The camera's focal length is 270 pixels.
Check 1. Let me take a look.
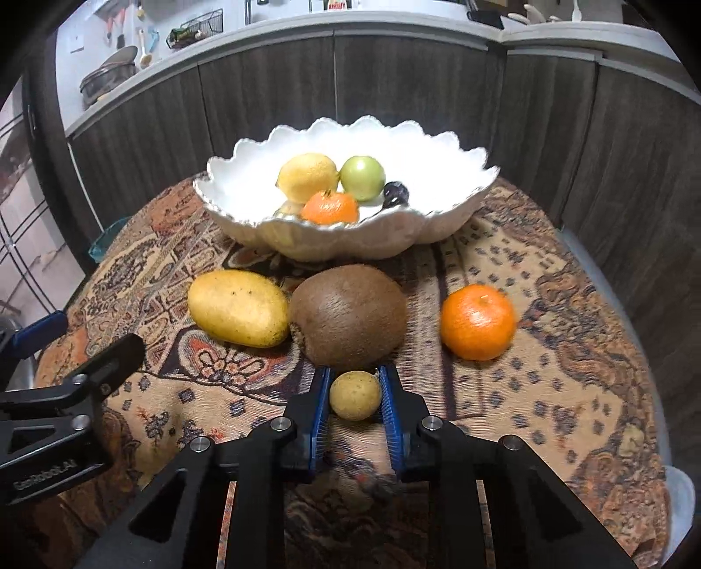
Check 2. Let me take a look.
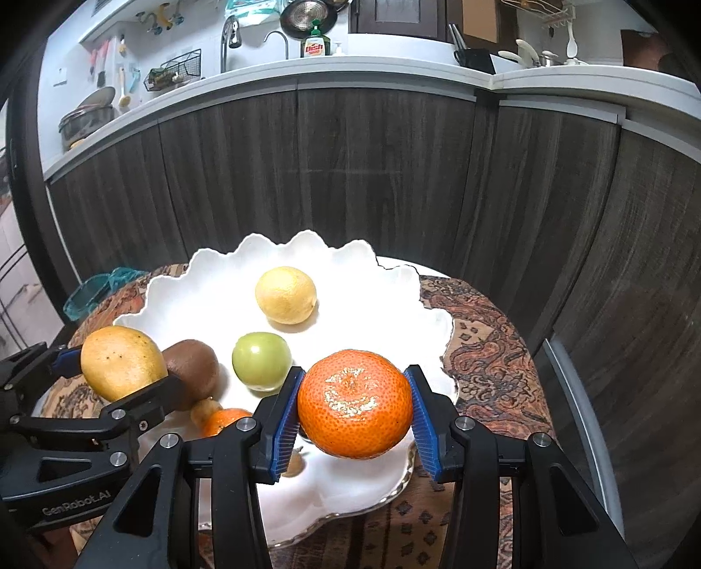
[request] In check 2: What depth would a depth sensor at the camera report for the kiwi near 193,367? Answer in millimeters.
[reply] It's about 171 mm away.
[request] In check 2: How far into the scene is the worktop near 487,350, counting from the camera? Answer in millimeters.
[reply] 245 mm.
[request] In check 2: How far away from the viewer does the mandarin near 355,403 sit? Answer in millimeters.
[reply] That's 86 mm.
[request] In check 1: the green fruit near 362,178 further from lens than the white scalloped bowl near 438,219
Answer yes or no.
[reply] Yes.
